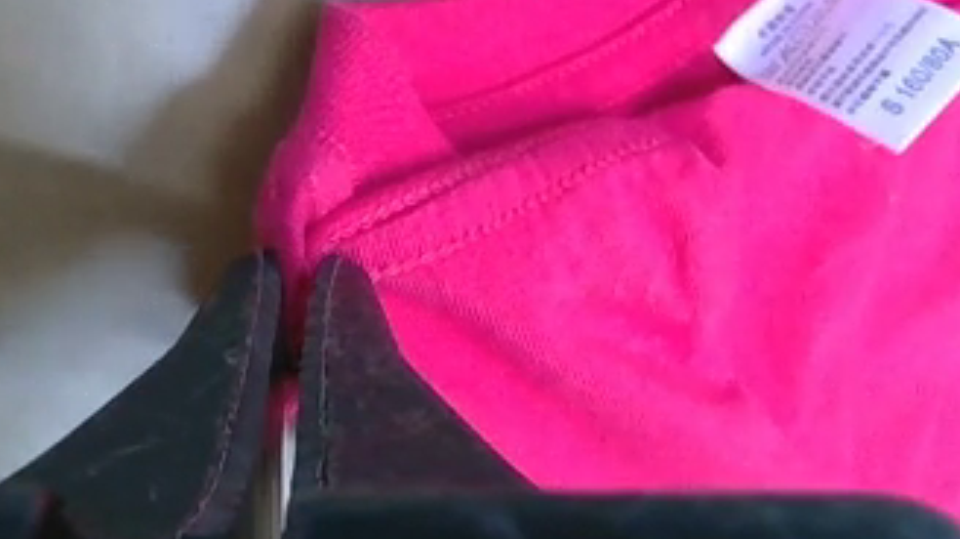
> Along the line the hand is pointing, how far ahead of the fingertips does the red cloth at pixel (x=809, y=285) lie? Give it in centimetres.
2.9 centimetres
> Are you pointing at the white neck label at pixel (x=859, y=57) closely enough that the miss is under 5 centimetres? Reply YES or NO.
NO
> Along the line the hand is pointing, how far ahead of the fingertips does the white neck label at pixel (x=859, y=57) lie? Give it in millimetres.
52 millimetres
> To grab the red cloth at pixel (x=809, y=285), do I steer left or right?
Right
